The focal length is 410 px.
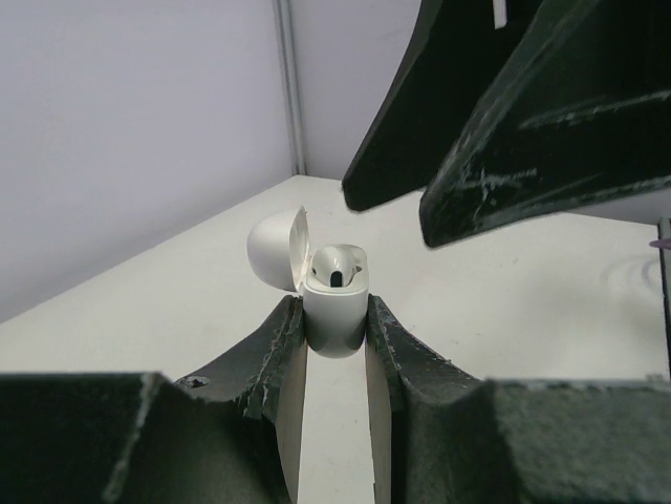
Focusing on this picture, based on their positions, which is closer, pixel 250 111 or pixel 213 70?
pixel 213 70

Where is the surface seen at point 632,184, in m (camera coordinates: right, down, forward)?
(0.081, -0.020, 0.111)

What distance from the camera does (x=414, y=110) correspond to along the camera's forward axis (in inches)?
5.91

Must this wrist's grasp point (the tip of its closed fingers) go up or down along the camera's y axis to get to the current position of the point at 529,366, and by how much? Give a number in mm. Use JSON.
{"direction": "down", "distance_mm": 90}

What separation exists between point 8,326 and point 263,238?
560 mm

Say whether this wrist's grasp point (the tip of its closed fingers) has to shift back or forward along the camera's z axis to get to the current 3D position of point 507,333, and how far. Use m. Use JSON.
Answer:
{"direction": "forward", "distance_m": 0.293}

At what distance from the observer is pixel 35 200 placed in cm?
54.5

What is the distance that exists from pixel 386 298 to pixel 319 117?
56.3cm

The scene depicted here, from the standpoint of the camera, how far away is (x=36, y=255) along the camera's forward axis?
56.0cm

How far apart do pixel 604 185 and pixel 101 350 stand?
0.50 metres

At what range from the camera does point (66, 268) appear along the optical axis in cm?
59.8

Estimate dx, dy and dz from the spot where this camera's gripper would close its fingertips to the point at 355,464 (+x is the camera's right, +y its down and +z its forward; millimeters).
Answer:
(16, 146, 172)

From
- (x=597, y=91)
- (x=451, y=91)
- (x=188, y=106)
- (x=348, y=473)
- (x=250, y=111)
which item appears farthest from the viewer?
(x=250, y=111)

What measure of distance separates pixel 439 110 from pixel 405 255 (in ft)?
1.50

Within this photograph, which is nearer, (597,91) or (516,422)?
(516,422)

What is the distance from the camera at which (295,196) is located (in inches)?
33.41

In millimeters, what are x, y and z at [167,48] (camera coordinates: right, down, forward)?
(-273, -335, 660)

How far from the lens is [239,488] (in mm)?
63

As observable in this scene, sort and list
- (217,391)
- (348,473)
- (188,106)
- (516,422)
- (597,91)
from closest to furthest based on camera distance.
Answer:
(516,422) → (217,391) → (597,91) → (348,473) → (188,106)

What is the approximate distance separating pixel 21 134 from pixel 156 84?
216 mm

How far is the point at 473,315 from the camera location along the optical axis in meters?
0.47

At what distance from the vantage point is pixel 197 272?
603mm

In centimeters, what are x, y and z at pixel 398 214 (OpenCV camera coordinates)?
(11.2, -7.3, 73.2)

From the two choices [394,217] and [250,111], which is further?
[250,111]

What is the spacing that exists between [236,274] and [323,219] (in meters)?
0.21

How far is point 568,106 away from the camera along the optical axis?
10.7 cm

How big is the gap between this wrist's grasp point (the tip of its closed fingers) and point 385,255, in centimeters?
46.5
